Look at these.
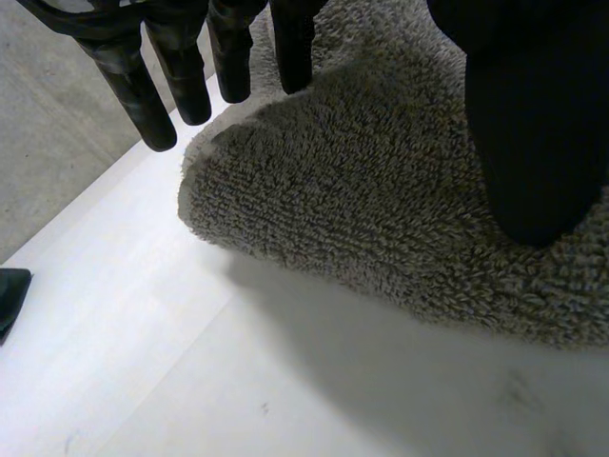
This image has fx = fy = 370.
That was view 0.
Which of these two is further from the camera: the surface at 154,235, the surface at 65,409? surface at 154,235
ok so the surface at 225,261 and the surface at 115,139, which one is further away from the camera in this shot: surface at 115,139
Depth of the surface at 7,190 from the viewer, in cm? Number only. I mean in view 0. 54.8
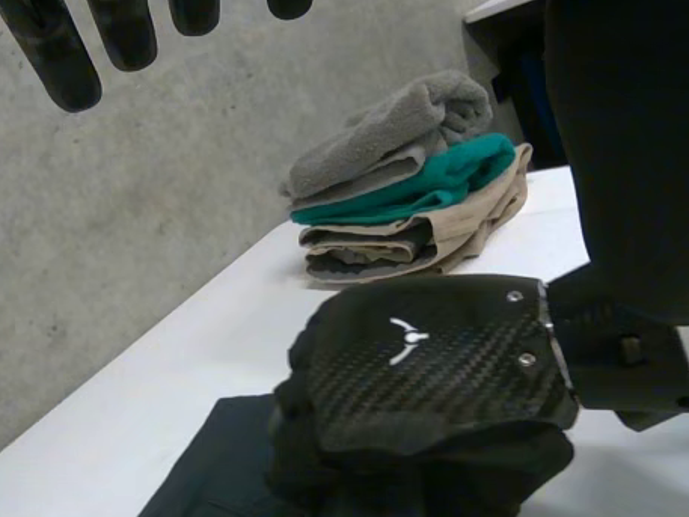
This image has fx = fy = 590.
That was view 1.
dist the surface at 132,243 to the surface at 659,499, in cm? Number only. 66.3
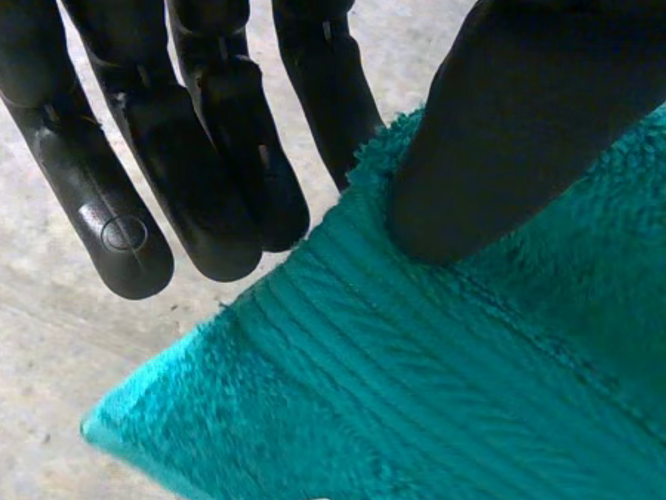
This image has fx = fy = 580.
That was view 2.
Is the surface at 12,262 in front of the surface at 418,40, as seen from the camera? Yes
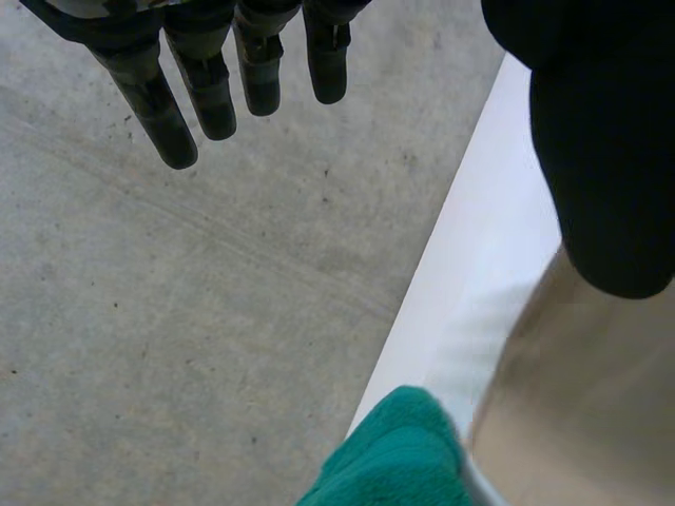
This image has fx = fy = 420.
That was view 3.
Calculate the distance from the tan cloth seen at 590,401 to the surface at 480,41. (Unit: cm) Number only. 63.6
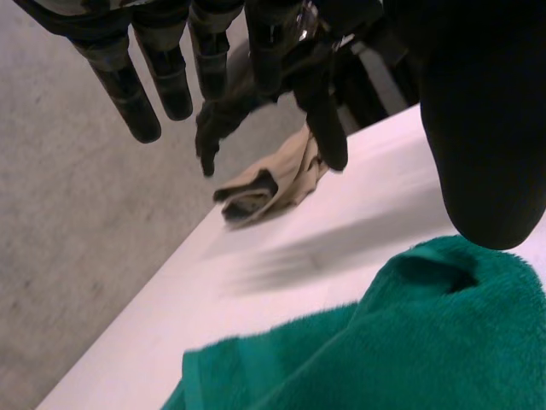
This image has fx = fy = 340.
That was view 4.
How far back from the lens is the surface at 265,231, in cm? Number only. 57.8
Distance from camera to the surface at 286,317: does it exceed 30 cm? Yes
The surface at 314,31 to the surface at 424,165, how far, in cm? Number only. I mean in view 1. 66.5
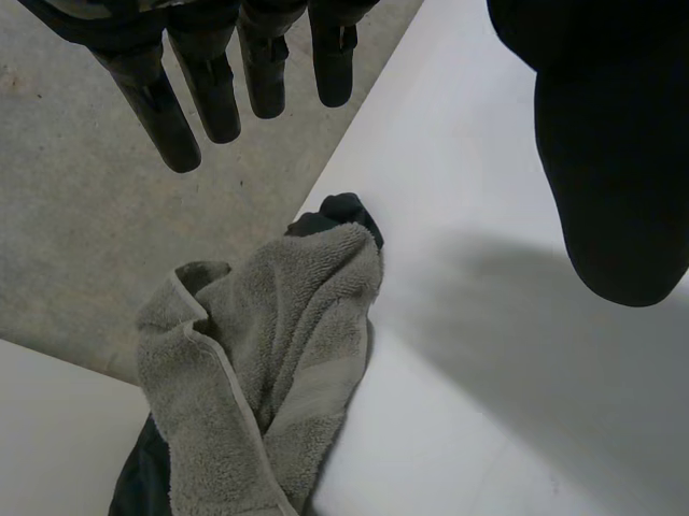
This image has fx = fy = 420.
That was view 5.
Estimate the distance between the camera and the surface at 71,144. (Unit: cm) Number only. 56.6
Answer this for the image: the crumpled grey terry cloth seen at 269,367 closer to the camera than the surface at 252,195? Yes
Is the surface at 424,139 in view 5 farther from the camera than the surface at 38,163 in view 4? No
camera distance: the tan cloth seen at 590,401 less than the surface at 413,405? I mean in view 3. Yes
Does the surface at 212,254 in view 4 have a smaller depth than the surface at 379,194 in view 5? No
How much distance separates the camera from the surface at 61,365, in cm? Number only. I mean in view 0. 22.1
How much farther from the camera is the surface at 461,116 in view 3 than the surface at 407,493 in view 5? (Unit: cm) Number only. 40.5
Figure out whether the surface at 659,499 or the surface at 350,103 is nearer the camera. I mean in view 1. surface at 659,499
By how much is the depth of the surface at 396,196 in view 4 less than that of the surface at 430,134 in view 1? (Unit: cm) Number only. 16.3
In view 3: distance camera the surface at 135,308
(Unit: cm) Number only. 49.0
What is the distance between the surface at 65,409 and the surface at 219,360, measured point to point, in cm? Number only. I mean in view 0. 10.0
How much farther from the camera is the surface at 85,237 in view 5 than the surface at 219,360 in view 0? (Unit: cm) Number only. 44.4
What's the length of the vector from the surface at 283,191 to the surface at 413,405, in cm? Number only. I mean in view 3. 35.5
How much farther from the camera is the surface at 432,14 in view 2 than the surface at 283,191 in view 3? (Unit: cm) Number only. 53.1
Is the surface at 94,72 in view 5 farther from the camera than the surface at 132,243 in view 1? No
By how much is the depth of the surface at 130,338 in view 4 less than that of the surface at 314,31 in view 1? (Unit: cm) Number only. 57.4
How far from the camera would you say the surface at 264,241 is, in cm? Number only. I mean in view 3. 53.3
